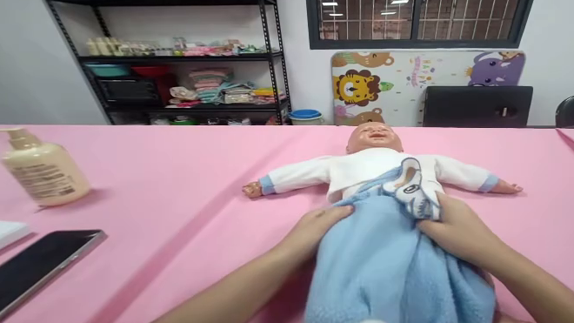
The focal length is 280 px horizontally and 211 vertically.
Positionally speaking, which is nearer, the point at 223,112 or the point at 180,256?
the point at 180,256

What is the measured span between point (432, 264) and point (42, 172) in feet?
2.026

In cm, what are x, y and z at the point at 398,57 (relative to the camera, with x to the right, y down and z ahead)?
(90.1, -111.6, 202.2)

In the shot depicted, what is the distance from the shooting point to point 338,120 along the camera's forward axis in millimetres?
2324

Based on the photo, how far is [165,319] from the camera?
257mm

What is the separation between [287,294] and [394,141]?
1.176 ft

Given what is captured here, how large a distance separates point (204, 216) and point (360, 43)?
7.978 ft

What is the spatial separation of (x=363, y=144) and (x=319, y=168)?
0.345 ft

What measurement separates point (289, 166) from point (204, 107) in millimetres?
2254

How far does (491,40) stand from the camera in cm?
186.5

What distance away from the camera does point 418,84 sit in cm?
208.0

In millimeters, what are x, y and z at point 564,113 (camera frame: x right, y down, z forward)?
(1226, -276, 980)

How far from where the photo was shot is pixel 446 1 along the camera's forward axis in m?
2.009

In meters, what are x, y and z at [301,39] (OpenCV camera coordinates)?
(0.115, -1.251, 2.069)

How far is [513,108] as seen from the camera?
82.54 inches

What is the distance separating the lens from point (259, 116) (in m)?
2.446

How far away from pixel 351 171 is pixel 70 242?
1.351 ft

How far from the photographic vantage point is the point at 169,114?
2.796 meters

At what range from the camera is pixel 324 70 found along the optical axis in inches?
84.73
